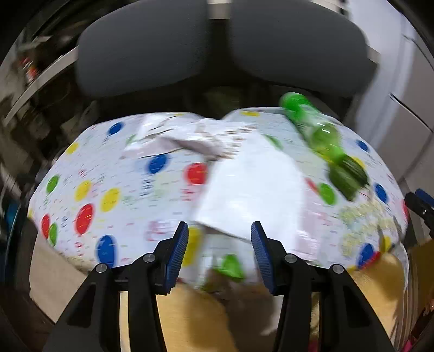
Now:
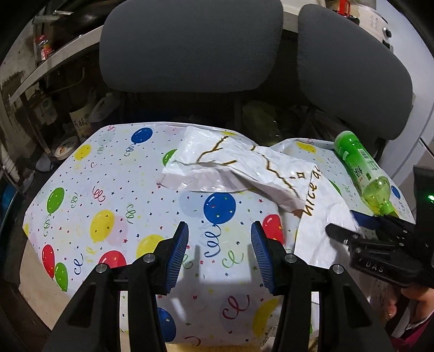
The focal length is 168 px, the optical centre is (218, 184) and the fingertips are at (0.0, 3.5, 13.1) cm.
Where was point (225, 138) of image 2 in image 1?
[172, 117]
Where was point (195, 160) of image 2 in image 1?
[144, 136]
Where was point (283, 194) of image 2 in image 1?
[206, 146]
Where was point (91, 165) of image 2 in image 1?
[78, 155]
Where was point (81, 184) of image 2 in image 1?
[71, 169]
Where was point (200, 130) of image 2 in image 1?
[155, 115]
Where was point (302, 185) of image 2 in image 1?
[229, 139]
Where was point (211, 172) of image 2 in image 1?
[154, 141]
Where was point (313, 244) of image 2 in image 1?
[229, 181]
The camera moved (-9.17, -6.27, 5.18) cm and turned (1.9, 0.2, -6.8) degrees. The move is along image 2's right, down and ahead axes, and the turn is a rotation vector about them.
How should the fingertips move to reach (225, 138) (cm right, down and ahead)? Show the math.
In image 1: (172, 117)
Lens distortion: too large to triangulate
Estimated depth ≈ 26.6 cm
Right of the camera ≈ 1.0 cm
Down from the camera ≈ -7.6 cm
Offset = (right, down, depth) - fingertips = (1.0, -7.6, 26.6) - (0.0, 3.5, 13.1) = (1.0, -11.1, 13.5) cm
If I closed now, would that point be between the fingertips? no
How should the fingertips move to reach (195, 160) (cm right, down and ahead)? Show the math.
In image 1: (144, 136)
Lens distortion: too large to triangulate
Estimated depth ≈ 22.9 cm
Right of the camera = (x - centre x) × depth / focal length = (195 - 218) × 22.9 / 168 = -3.1 cm
Down from the camera = (y - centre y) × depth / focal length = (160 - 184) × 22.9 / 168 = -3.3 cm
Offset = (right, down, depth) - fingertips = (-3.1, -3.3, 22.9) - (0.0, 3.5, 13.1) = (-3.1, -6.8, 9.8) cm
If I closed now, would that point be between the fingertips? no
